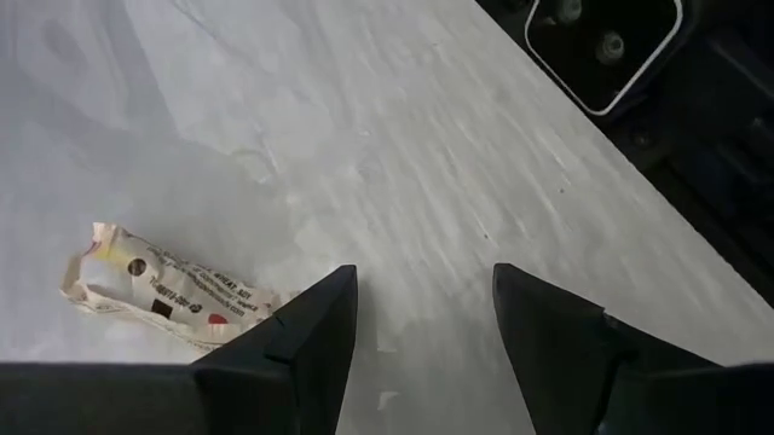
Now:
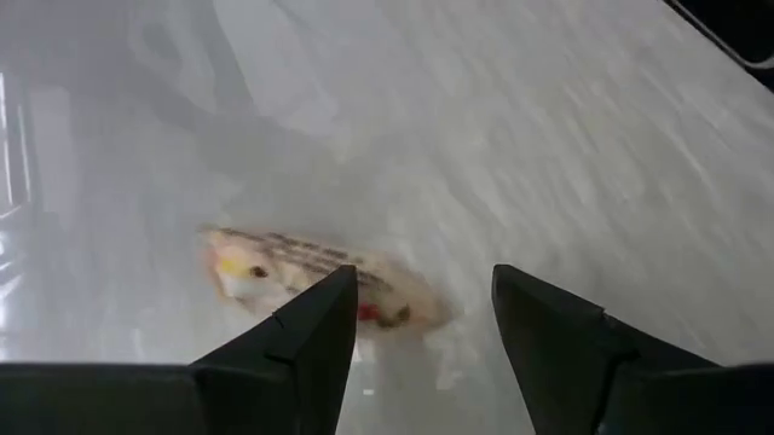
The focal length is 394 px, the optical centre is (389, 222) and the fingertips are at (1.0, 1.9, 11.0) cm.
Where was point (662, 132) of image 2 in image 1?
[518, 170]
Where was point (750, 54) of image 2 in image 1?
[590, 104]
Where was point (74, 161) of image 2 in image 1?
out of view
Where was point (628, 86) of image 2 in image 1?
[490, 124]
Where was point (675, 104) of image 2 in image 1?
[531, 145]
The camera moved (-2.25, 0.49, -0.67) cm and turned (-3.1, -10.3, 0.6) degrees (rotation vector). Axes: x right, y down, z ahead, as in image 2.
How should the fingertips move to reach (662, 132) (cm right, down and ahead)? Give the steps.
In image 1: (518, 170)
Lens distortion: small
Without the rotation = (518, 170) rotated by (3.1, 10.3, -0.6) degrees = (603, 141)
Parallax in x = 603 - 662 = -59 px
Pixels from centre = 603 - 389 = 214 px
Depth = (focal length × move right - pixels from centre × move ahead) / parallax = (394 × (-2.25) - 214 × (-0.67)) / (-59) = (-886.5 - (-143.38)) / (-59) = -743.12 / (-59) = 12.6 cm
Right of the camera = (x - centre x) × depth / focal length = (662 - 389) × 12.6 / 394 = 8.7 cm
Down from the camera = (y - centre y) × depth / focal length = (132 - 222) × 12.6 / 394 = -2.9 cm
Offset = (right, down, depth) - fingertips = (8.7, -2.9, 12.6) - (1.0, 1.9, 11.0) = (7.7, -4.8, 1.6) cm
Between the fingers? no
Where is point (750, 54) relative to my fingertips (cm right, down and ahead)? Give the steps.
In image 1: (590, 104)
Lens distortion: small
Without the rotation = (590, 104) rotated by (3.1, 10.3, -0.6) degrees = (693, 61)
Parallax in x = 693 - 750 = -57 px
Pixels from centre = 693 - 389 = 304 px
Depth = (focal length × move right - pixels from centre × move ahead) / parallax = (394 × (-2.25) - 304 × (-0.67)) / (-57) = (-886.5 - (-203.68)) / (-57) = -682.82 / (-57) = 12.0 cm
Right of the camera = (x - centre x) × depth / focal length = (750 - 389) × 12.0 / 394 = 11.0 cm
Down from the camera = (y - centre y) × depth / focal length = (54 - 222) × 12.0 / 394 = -5.1 cm
Offset = (right, down, depth) - fingertips = (11.0, -5.1, 12.0) - (1.0, 1.9, 11.0) = (10.0, -7.0, 1.0) cm
Between the fingers? no
